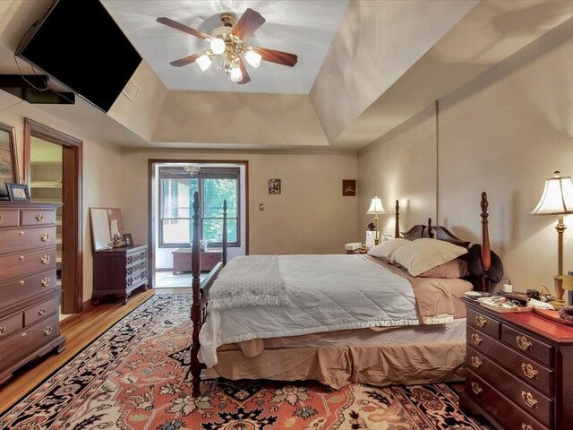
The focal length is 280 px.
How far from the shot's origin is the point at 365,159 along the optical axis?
487cm

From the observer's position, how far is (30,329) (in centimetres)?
234

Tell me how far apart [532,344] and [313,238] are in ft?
12.7

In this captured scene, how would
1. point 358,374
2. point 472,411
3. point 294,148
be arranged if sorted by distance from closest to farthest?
point 472,411
point 358,374
point 294,148

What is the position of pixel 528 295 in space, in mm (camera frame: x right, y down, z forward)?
(1487, 492, 1748)

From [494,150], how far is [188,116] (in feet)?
12.9

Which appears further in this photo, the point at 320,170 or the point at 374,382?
the point at 320,170

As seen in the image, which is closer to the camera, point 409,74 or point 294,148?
point 409,74

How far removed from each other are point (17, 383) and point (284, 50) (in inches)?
150

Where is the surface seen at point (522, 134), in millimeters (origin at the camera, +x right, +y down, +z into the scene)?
(1671, -568, 2018)

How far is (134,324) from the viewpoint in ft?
10.8

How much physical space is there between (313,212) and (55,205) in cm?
362

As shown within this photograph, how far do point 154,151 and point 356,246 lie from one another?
12.2ft

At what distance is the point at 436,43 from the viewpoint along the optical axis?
1856 millimetres

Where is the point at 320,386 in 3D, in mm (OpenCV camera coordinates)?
(256, 1276, 2119)

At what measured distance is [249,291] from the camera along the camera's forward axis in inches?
79.2

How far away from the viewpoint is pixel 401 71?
2.24 m

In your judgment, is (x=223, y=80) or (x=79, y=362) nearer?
(x=79, y=362)

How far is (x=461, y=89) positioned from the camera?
2576 mm

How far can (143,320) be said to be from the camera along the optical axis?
135 inches

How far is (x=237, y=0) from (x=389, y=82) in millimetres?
1453

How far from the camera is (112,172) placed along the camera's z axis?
4.61 meters

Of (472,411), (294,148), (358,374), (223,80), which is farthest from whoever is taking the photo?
(294,148)
